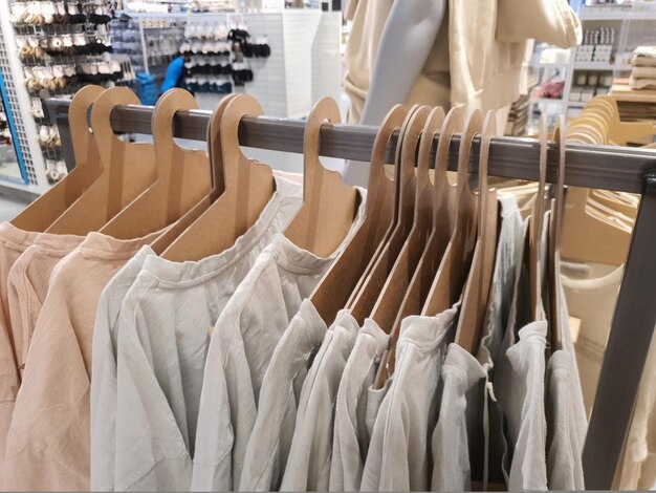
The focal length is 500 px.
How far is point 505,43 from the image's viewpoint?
140 centimetres

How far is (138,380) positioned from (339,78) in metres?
6.20

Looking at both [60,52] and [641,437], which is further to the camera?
[60,52]

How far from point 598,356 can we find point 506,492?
0.75m

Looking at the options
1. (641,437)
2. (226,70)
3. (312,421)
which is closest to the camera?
(312,421)

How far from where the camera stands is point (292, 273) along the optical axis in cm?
71

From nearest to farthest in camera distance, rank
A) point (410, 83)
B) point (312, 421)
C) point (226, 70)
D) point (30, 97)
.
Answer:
point (312, 421), point (410, 83), point (30, 97), point (226, 70)

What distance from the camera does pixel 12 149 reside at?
4.18 m

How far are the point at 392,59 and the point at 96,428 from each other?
0.86m

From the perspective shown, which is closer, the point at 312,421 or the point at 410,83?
the point at 312,421

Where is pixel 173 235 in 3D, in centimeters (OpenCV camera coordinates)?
(-22, -2, 71)

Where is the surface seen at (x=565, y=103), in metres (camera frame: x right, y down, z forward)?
(1.54, -0.93, 3.26)

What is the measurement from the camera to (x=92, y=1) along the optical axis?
400 centimetres

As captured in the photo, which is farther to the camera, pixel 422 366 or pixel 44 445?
pixel 44 445

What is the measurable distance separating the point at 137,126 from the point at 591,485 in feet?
2.92

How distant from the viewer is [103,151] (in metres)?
0.86

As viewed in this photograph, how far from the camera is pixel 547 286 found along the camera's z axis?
0.68m

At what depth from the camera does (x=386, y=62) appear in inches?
41.5

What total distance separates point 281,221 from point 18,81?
154 inches

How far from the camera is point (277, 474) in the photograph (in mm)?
555

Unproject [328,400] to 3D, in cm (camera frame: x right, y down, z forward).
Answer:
(0, 16, 51)

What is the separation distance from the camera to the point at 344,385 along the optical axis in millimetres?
494

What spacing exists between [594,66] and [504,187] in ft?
6.92
